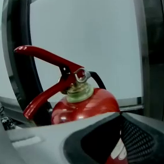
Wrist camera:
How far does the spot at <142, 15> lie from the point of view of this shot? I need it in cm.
19.3 cm
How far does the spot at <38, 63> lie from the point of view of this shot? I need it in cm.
54.1 cm
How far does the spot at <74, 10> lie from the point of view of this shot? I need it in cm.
35.8 cm
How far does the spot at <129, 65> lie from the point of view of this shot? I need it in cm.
34.2 cm
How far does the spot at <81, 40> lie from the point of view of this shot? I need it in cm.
39.0 cm
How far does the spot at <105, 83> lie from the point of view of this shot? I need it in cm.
42.0 cm
